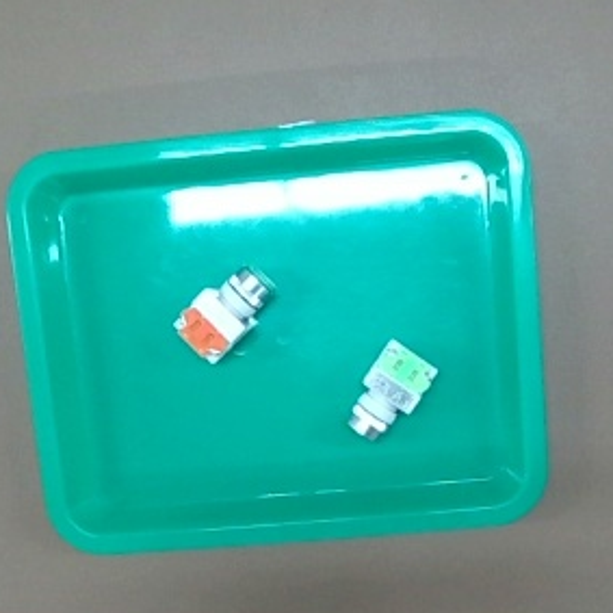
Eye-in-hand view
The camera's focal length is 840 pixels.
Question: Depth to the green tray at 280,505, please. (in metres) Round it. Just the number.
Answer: 0.57

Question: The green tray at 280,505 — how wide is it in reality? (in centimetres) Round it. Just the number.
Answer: 33

